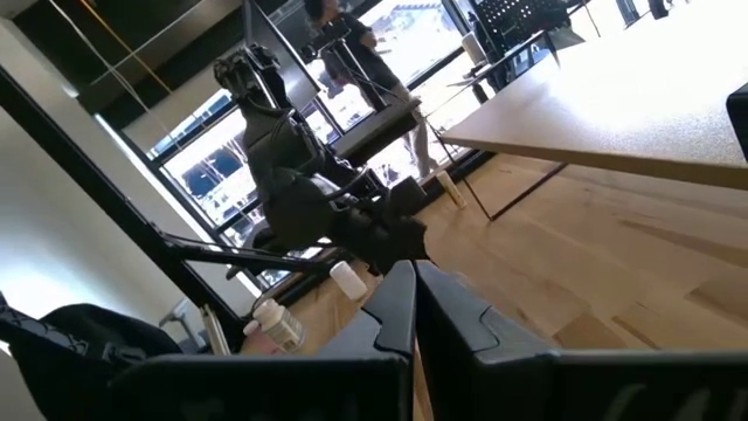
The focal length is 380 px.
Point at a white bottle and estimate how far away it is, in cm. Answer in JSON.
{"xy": [282, 326], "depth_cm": 57.8}
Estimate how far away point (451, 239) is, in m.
0.581
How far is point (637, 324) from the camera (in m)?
0.285
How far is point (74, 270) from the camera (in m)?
2.343
